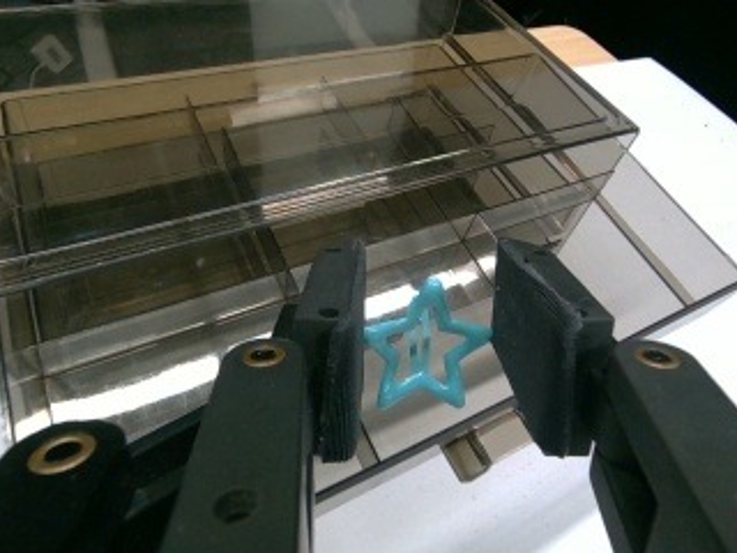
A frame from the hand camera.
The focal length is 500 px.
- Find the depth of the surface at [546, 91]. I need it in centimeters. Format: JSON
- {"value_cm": 21.7}
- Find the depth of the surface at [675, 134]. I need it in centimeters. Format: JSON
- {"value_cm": 38.4}
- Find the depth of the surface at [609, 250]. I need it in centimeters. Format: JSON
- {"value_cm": 20.8}
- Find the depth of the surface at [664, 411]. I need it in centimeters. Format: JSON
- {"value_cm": 6.0}
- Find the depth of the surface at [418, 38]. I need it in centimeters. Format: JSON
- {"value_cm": 27.8}
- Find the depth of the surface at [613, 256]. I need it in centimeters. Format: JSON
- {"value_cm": 20.6}
